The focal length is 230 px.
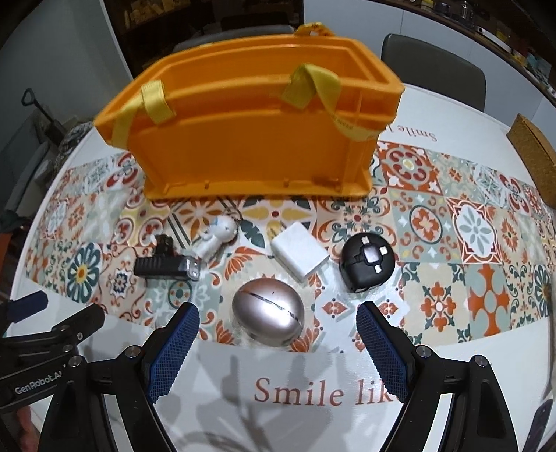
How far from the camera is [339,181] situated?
24.3cm

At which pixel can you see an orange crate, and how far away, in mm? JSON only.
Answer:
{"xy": [252, 138], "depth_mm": 196}

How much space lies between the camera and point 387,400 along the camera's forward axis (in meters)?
0.146

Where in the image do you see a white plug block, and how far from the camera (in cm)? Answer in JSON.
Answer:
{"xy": [300, 254], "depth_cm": 20.4}

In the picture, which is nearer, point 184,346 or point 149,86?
point 184,346

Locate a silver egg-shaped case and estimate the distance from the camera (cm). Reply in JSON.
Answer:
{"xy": [269, 311], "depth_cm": 17.3}

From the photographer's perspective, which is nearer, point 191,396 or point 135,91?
point 191,396

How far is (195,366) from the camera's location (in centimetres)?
17.6

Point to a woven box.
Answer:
(538, 163)

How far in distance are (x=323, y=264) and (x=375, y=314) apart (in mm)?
123

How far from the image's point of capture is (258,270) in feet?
0.730

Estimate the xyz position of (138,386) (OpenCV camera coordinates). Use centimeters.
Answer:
(-4.6, 5.1, 5.0)

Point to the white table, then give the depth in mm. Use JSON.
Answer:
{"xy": [237, 414], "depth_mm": 151}

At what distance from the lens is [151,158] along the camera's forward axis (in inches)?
8.57

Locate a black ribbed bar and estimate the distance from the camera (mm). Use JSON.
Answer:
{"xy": [163, 267], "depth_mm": 200}

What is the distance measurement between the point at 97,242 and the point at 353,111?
0.359m

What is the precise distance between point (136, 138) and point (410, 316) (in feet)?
1.061

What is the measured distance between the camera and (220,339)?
18.9cm

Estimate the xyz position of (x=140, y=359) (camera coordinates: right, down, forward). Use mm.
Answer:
(-53, 49, 63)

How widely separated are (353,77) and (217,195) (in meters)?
0.220

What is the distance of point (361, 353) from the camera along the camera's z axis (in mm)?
173

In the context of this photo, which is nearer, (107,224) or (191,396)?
(191,396)

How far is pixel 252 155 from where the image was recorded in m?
0.220
